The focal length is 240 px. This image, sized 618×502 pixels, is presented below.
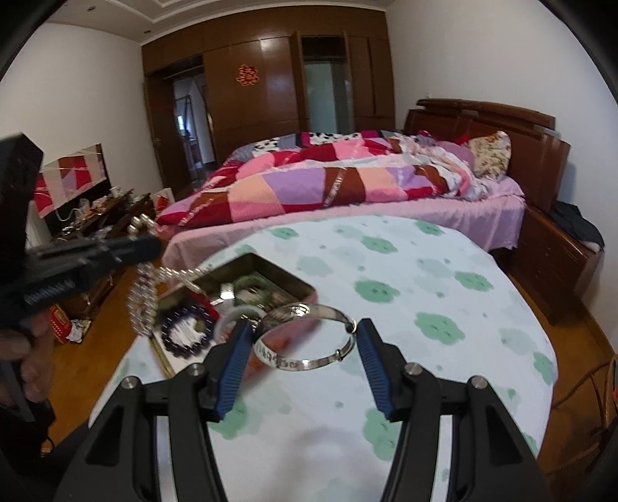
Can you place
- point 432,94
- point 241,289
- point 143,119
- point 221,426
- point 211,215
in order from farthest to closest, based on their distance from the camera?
point 143,119 → point 432,94 → point 211,215 → point 241,289 → point 221,426

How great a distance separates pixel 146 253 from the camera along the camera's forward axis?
0.14 metres

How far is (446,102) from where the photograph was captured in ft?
5.04

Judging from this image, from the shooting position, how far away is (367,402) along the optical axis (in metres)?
0.20

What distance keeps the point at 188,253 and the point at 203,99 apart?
4.14 m

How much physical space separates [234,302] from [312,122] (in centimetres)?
396.6

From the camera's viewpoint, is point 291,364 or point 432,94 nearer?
point 291,364

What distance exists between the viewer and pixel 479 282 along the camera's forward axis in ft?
0.98

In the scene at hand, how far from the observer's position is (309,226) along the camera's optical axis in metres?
0.49

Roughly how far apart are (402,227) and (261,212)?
1.950 feet

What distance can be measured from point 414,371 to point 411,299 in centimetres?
25.7

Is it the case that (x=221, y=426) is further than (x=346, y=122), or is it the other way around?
(x=346, y=122)

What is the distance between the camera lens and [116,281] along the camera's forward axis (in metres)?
1.45

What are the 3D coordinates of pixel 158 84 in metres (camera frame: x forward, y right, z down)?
(2.320, -2.179, -2.737)

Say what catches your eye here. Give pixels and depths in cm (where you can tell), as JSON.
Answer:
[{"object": "silver bangle", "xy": [305, 357]}, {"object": "tin", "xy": [301, 288], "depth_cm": 30.5}, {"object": "low cluttered cabinet", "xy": [97, 216]}, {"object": "pearl strand", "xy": [141, 305]}, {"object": "dark bead bracelet", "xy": [185, 332]}, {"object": "patchwork quilt", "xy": [328, 181], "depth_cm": 92.7}]

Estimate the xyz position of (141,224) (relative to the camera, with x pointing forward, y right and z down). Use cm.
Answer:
(14.8, -12.1, -3.0)

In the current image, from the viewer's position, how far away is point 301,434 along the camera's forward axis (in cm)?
17.9

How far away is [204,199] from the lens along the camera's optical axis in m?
0.95
